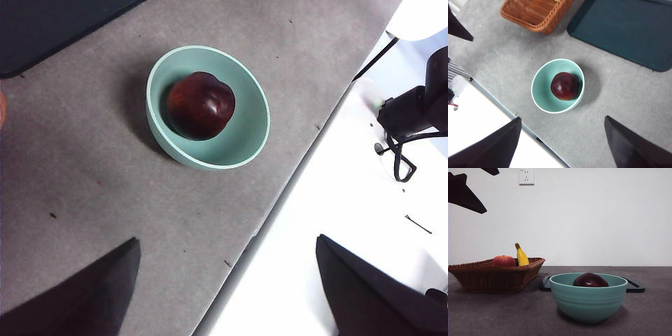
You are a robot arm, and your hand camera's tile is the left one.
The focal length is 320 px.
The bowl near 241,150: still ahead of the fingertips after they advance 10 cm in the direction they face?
Yes

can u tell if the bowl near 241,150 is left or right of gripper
right

